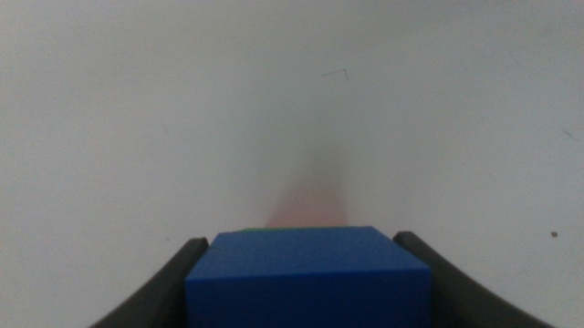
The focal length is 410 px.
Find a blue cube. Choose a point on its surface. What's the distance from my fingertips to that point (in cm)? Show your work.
Where the fingertips would meet: at (305, 271), depth ≈ 11.9 cm
Blue cube: at (313, 277), depth ≈ 10.5 cm
Ahead = object depth − fingertip depth = 10.5 − 11.9 = -1.4 cm
Right of the fingertips ≈ 0.2 cm
Down from the fingertips ≈ -0.2 cm
Distance = √(ahead² + right² + down²) = √((-1.4)² + 0.2² + (-0.2)²) = 1.4 cm
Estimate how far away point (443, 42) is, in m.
0.264
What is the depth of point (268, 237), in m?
0.160
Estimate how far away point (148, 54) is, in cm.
25.7
